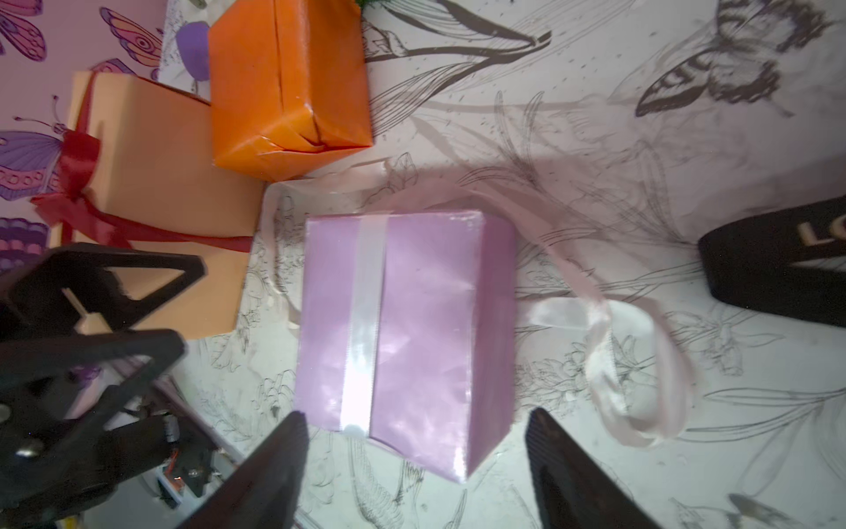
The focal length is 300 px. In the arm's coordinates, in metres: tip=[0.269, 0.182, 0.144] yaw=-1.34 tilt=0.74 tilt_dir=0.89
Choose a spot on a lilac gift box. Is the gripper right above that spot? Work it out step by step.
Lilac gift box: pixel (442, 410)
Going straight down, the gripper lands at: (481, 375)
Offset right in the picture ≈ -0.018 m
Offset up in the picture ≈ -0.017 m
Picture right, in the arm's axes = (cos(yaw), sin(yaw)) = (cos(-1.34), sin(-1.34)) = (0.229, -0.973)
Picture up, in the arm's axes = (-sin(yaw), cos(yaw)) = (0.973, 0.229)
Move = offset right × picture right + offset up × picture up = -0.018 × (0.229, -0.973) + (-0.017) × (0.973, 0.229) = (-0.021, 0.014) m
Goal = tip + move = (0.269, 0.182) + (-0.021, 0.014) = (0.248, 0.196) m
Length of the move = √((-0.021)² + 0.014²) = 0.025 m
Lined up (within 0.02 m)? 0.025 ≥ 0.02, so no
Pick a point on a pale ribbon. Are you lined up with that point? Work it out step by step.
Pale ribbon: pixel (588, 313)
Going straight down, the gripper lands at: (481, 375)
Offset right in the picture ≈ 0.051 m
Offset up in the picture ≈ 0.028 m
Picture right, in the arm's axes = (cos(yaw), sin(yaw)) = (cos(-1.34), sin(-1.34)) = (0.229, -0.973)
Picture up, in the arm's axes = (-sin(yaw), cos(yaw)) = (0.973, 0.229)
Move = offset right × picture right + offset up × picture up = 0.051 × (0.229, -0.973) + 0.028 × (0.973, 0.229) = (0.039, -0.043) m
Goal = tip + move = (0.269, 0.182) + (0.039, -0.043) = (0.308, 0.139) m
Length of the move = √(0.039² + (-0.043)²) = 0.058 m
Lined up (within 0.02 m)? 0.058 ≥ 0.02, so no
